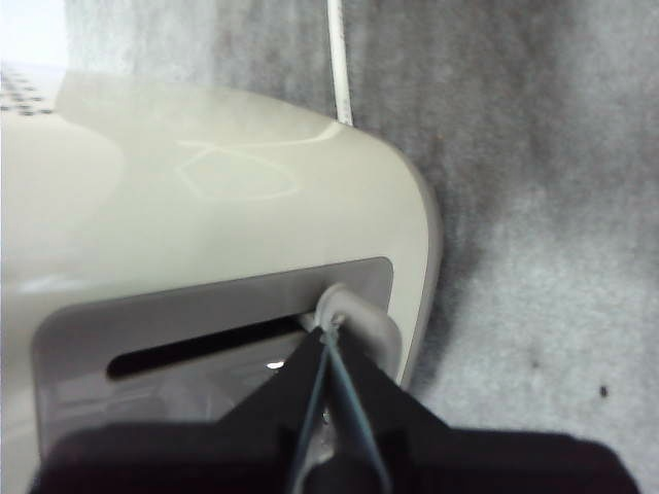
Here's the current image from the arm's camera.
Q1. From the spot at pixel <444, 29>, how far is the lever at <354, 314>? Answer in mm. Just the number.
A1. 120

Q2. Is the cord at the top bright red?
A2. No, it's white.

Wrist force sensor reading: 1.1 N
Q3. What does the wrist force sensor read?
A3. 1.1 N.

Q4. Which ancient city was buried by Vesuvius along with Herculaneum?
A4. Pompeii.

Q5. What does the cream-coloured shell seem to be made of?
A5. Glossy plastic.

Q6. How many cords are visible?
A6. One.

